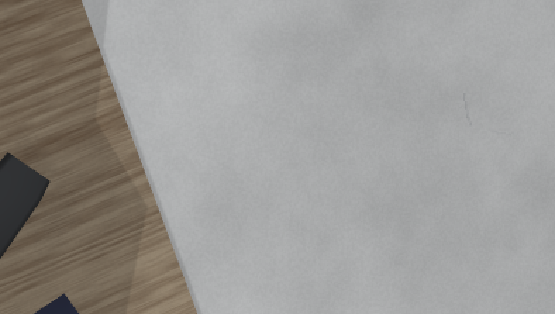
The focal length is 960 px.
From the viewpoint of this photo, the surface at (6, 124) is 9.9 in away.
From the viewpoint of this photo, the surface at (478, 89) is 12.2 in away.
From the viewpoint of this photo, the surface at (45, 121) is 10.1 in away.
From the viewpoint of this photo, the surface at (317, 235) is 11.6 in away.
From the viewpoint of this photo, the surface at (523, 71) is 12.4 in away.
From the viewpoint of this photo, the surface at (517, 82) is 12.4 in away.
